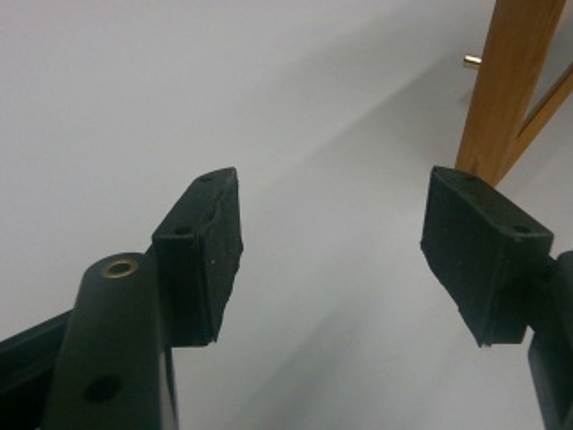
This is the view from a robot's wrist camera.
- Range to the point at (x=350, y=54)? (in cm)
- 29.0 centimetres.
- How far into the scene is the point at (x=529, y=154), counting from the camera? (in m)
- That's 0.225 metres.
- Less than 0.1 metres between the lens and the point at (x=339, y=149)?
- nope
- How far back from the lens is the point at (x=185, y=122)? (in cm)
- That's 22.7 centimetres.
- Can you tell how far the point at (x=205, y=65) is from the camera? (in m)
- Around 0.268 metres.
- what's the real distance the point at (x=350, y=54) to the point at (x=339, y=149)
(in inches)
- roughly 4.4 inches
